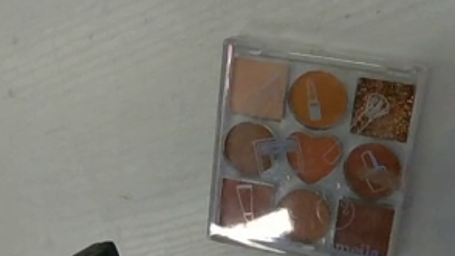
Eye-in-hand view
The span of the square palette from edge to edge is 2.5 inches.
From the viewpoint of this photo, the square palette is 7.8 inches away.
